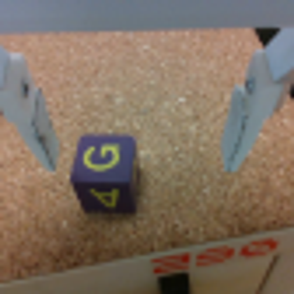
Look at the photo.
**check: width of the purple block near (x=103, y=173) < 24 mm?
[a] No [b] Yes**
a

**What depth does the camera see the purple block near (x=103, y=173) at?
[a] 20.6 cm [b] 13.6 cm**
a

